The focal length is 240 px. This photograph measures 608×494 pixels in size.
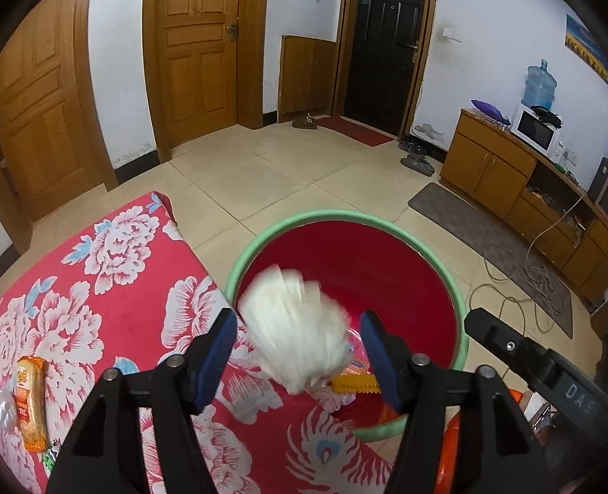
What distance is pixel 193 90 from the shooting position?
1494mm

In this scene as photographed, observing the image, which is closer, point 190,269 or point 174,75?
point 190,269

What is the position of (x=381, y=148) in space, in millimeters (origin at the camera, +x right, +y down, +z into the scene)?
(664, -847, 1866)

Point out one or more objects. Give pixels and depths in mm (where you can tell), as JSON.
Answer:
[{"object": "yellow foam net", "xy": [354, 383]}, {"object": "orange snack wrapper", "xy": [30, 402]}, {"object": "red floral tablecloth", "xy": [107, 305], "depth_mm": 168}, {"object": "clear wrapper", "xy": [2, 407]}, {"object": "crumpled white paper ball", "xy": [296, 336]}]

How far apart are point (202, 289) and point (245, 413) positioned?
0.109 m

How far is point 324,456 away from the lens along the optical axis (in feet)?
0.363

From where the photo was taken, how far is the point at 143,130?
121.9 cm

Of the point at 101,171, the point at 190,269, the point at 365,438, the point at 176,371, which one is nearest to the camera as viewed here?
the point at 176,371

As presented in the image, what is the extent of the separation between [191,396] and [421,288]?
0.274m

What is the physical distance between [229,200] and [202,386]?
4.012 ft

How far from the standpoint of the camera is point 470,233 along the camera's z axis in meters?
1.158

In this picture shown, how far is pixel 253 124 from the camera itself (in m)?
1.934

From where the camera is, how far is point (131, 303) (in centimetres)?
17.4

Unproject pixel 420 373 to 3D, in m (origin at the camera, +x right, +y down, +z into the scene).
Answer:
(0.040, 0.042, 0.066)

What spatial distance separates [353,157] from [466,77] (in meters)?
1.275

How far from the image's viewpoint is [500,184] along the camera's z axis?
1.126 metres

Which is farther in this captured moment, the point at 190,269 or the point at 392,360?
the point at 190,269

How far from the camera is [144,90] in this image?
1.049 m
